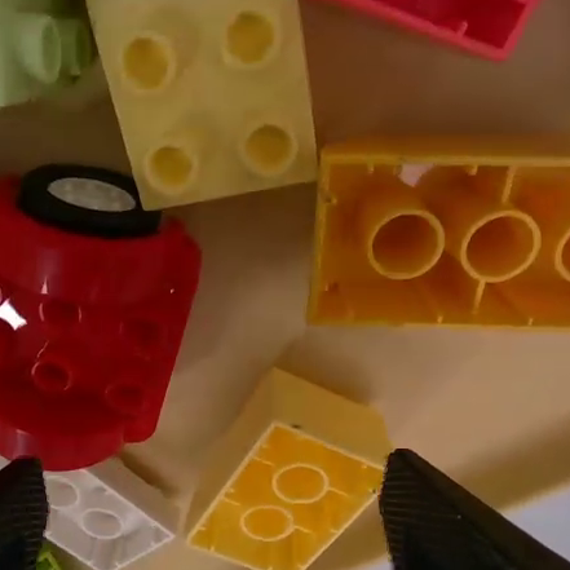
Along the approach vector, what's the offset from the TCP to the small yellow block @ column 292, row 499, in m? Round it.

The small yellow block @ column 292, row 499: 0.02 m.

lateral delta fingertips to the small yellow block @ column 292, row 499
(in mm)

Maybe 20 mm right.

